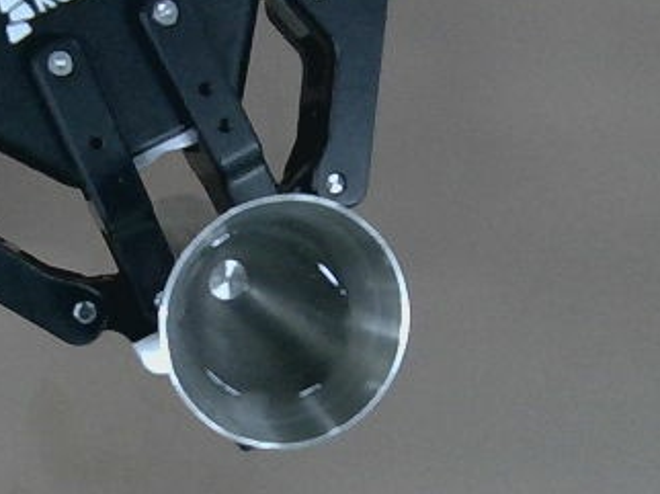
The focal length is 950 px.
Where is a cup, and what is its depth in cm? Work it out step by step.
Location: (279, 328)
Endpoints: (284, 195), (284, 449)
Span in the image = 449 - 195 = 254 px
Physical span ≈ 4.9 cm
Distance from the camera = focal length · physical span / span in the image = 950 · 4.9 / 254 = 18.3 cm
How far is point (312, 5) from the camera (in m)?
0.216
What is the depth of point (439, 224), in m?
0.407
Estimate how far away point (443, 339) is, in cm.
40.3
